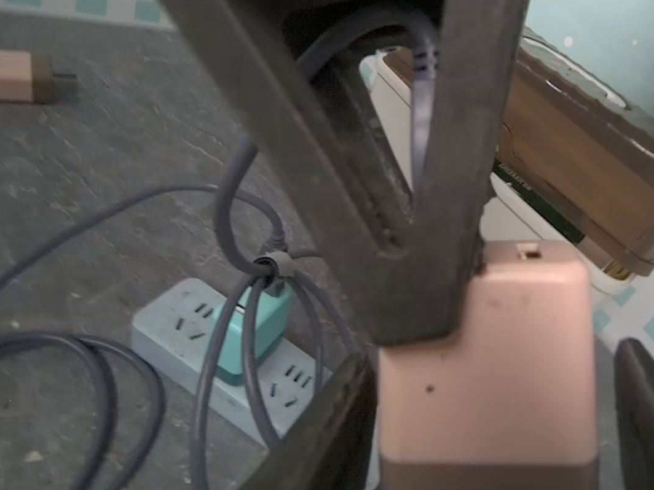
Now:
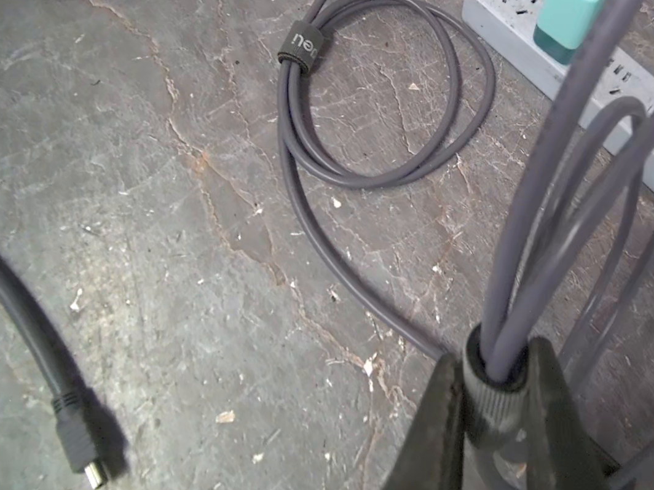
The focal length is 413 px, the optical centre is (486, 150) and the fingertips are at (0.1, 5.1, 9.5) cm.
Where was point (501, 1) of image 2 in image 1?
[175, 329]
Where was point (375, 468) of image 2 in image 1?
out of view
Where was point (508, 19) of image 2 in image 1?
[178, 348]
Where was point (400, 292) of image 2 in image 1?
out of view
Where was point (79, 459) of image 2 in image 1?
out of view
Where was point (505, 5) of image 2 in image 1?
[178, 332]
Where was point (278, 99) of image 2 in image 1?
out of view
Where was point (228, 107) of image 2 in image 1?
out of view
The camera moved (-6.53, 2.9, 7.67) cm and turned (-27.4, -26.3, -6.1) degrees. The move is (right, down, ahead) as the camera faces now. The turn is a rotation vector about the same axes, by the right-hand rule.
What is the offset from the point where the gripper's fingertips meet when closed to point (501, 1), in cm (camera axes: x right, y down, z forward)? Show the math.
Match in image 1: (175, 329)
Lens distortion: small, but non-square pixels can throw off triangulation
Depth ~ 24.7 cm
Right of the camera ~ 0.9 cm
Down from the camera ~ -8.3 cm
Offset = (right, down, depth) - fingertips = (0.9, -8.3, 24.7) - (0.1, 5.1, 9.5) = (0.8, -13.4, 15.2) cm
Between the fingers? no
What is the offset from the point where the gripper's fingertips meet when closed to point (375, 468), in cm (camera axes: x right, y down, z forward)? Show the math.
Match in image 1: out of view, so can't triangulate
Depth ~ 16.5 cm
Right of the camera ~ -4.4 cm
Down from the camera ~ 11.9 cm
Offset = (right, down, depth) - fingertips = (-4.4, 11.9, 16.5) - (0.1, 5.1, 9.5) = (-4.5, 6.8, 7.0) cm
Between the fingers? no
